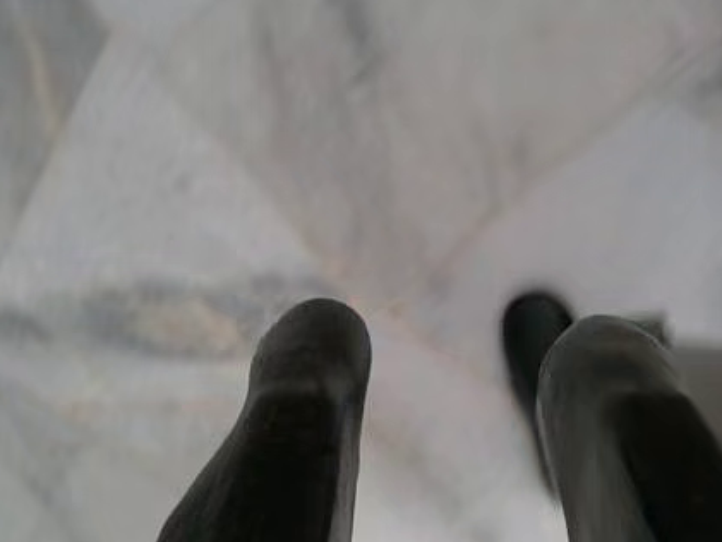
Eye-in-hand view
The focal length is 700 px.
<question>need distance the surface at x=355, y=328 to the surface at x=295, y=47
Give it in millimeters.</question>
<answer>Approximately 583 mm.</answer>
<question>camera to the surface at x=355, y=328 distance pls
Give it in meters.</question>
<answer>Approximately 0.101 m.</answer>
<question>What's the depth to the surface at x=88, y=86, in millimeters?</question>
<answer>Approximately 680 mm.</answer>
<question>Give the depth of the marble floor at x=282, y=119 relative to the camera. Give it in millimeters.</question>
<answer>Approximately 646 mm.</answer>
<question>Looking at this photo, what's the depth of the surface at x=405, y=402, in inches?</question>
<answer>Approximately 24.9 in.</answer>
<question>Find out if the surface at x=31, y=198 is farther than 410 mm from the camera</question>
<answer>Yes.</answer>
